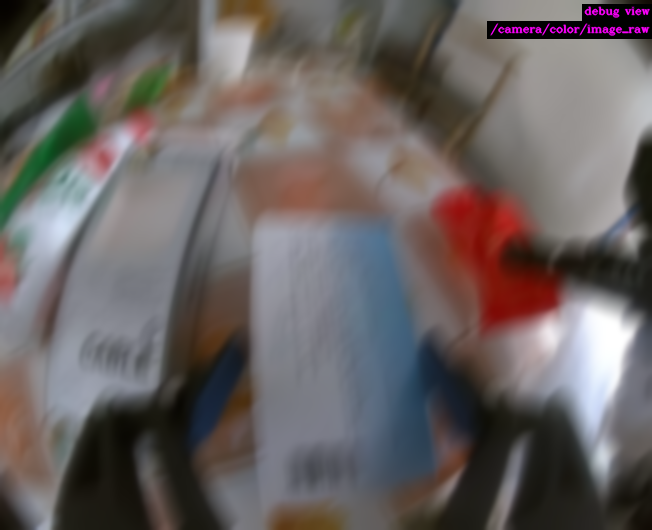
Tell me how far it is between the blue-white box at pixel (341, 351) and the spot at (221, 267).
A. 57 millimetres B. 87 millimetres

B. 87 millimetres

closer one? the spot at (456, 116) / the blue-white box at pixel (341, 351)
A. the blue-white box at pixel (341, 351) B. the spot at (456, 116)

A. the blue-white box at pixel (341, 351)

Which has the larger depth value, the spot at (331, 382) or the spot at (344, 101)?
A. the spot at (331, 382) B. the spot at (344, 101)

B. the spot at (344, 101)

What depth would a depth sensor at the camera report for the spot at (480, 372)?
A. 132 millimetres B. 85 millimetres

A. 132 millimetres

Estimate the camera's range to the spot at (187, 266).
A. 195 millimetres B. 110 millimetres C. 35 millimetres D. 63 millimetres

B. 110 millimetres

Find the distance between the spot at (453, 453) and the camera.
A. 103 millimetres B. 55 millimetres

A. 103 millimetres

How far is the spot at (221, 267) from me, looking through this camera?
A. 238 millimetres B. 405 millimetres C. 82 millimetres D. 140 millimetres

D. 140 millimetres

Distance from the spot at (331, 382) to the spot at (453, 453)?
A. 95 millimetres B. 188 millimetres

A. 95 millimetres

